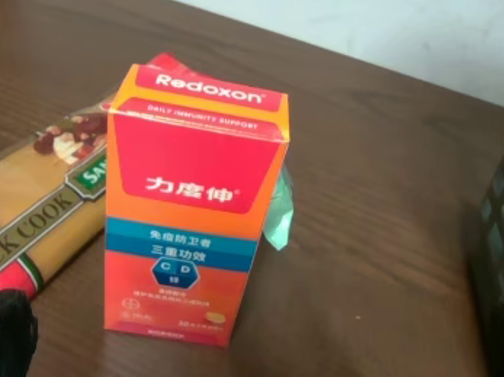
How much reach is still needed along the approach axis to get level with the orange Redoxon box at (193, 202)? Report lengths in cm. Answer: 9.6 cm
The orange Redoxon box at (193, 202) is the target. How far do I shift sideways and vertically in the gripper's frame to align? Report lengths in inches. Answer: left 1.1 in / down 1.3 in
